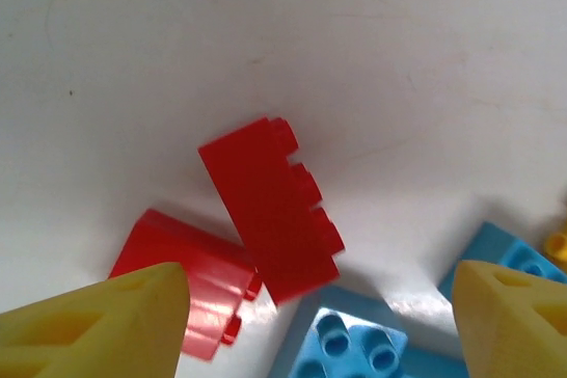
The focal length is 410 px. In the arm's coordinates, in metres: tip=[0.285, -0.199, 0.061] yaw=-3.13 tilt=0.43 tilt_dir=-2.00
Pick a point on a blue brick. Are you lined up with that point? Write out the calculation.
Blue brick: at (346, 347)
Going straight down, the gripper lands at: (309, 259)
Error right in the image: about 0.013 m
Error up in the image: about -0.031 m
Image right, in the arm's axes = (cos(yaw), sin(yaw)) = (cos(-3.13), sin(-3.13)) = (-1.000, -0.012)
Image up, in the arm's axes = (-sin(yaw), cos(yaw)) = (0.012, -1.000)
Move = error right * image right + error up * image up = 0.013 * (-1.000, -0.012) + (-0.031) * (0.012, -1.000) = (-0.013, 0.031) m
Target = tip + move = (0.285, -0.199) + (-0.013, 0.031) = (0.272, -0.168) m
Distance to move = sqrt((-0.013)^2 + 0.031^2) = 0.034 m
Lined up (within 0.02 m)? 0.034 >= 0.02, so no
